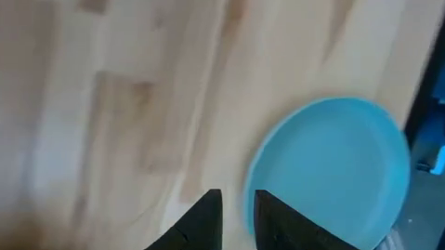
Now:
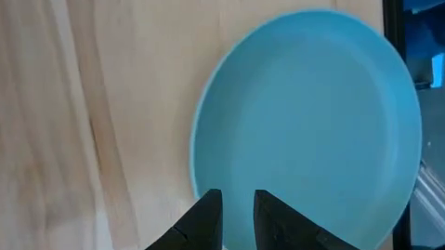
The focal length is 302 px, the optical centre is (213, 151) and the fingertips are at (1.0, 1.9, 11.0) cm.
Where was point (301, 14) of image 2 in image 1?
[351, 100]
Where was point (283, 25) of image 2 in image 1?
[339, 103]
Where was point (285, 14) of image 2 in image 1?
[342, 97]
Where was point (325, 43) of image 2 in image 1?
[360, 122]
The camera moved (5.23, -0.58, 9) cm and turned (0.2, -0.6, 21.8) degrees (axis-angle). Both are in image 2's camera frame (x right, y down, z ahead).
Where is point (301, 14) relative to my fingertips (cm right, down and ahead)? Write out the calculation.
Same point in image 1: (351, 100)
Lens distortion: small
Without the rotation = (351, 100) rotated by (-0.2, 0.6, -21.8) degrees = (326, 52)
Parallax in y = 52 - 14 = 38 px
Pixels from centre = 52 - 151 = -99 px
Depth = (focal length * move down - pixels from centre * move ahead) / parallax = (302 * (-0.58) - (-99) * 9) / 38 = (-175.16 - (-891)) / 38 = 715.84 / 38 = 18.8 cm
Right of the camera = (x - centre x) * depth / focal length = (301 - 213) * 18.8 / 302 = 5.5 cm
Down from the camera = (y - centre y) * depth / focal length = (14 - 151) * 18.8 / 302 = -8.5 cm
From the fingertips = (right, down, depth) - fingertips = (5.5, -8.5, 18.8) - (1.0, 1.9, 11.0) = (4.5, -10.4, 7.8) cm
Between the fingers? no
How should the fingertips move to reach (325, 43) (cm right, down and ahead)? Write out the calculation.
Same point in image 1: (360, 122)
Lens distortion: small
Without the rotation = (360, 122) rotated by (-0.2, 0.6, -21.8) degrees = (343, 70)
Parallax in y = 70 - 43 = 27 px
Pixels from centre = 70 - 151 = -81 px
Depth = (focal length * move down - pixels from centre * move ahead) / parallax = (302 * (-0.58) - (-81) * 9) / 27 = (-175.16 - (-729)) / 27 = 553.84 / 27 = 20.5 cm
Right of the camera = (x - centre x) * depth / focal length = (325 - 213) * 20.5 / 302 = 7.6 cm
Down from the camera = (y - centre y) * depth / focal length = (43 - 151) * 20.5 / 302 = -7.3 cm
From the fingertips = (right, down, depth) - fingertips = (7.6, -7.3, 20.5) - (1.0, 1.9, 11.0) = (6.6, -9.2, 9.5) cm
Between the fingers? no
